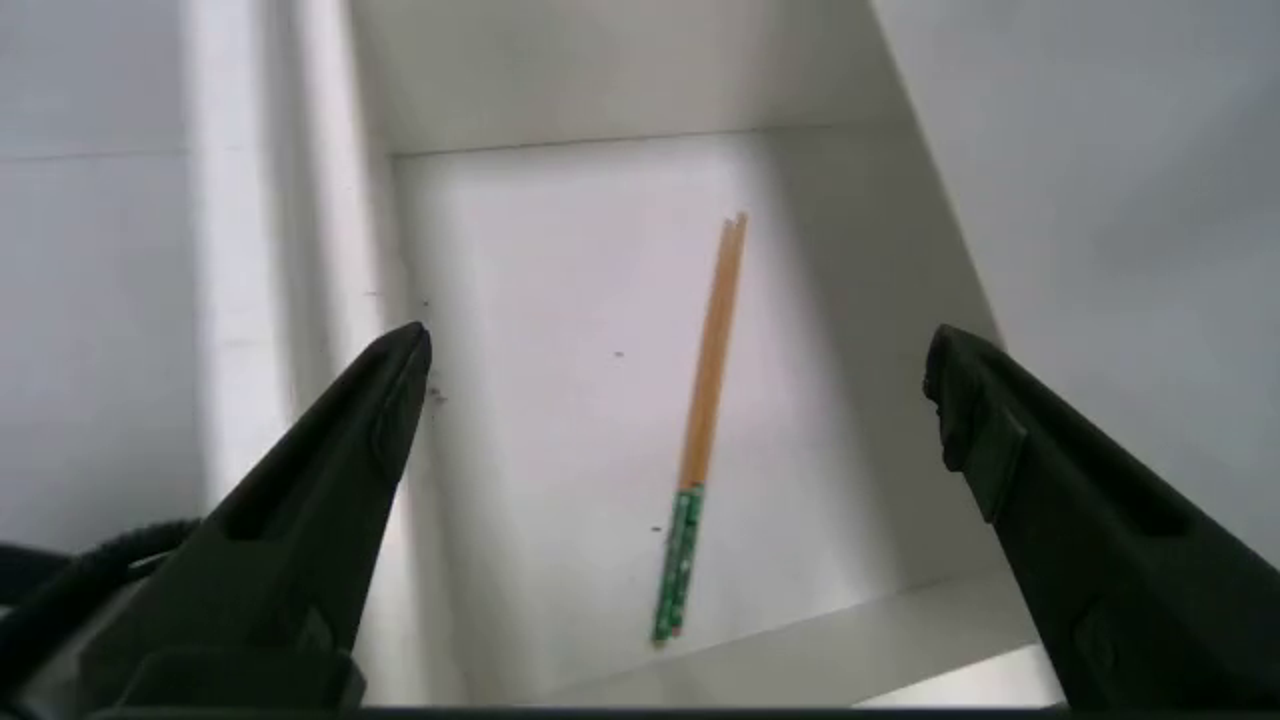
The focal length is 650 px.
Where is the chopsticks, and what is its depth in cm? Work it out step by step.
Position in the image: (699, 433)
Endpoints: (665, 642), (734, 219)
Apparent size = sqrt((734 - 665)^2 + (642 - 219)^2) = 429 px
Actual size: about 21.7 cm
Distance from the camera = focal length * actual size / apparent size = 650 * 21.7 / 429 = 32.9 cm
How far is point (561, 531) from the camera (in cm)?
30.4
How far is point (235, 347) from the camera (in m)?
0.15
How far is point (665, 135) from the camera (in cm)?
36.5
